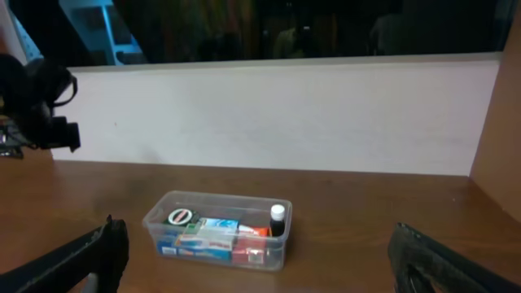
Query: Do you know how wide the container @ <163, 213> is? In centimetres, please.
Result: 16.0 cm.
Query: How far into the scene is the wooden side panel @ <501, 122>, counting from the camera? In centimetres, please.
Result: 70.7 cm.
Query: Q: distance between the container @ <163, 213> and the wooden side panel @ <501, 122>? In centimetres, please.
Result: 92.4 cm.
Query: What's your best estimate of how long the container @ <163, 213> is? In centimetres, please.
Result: 31.4 cm.
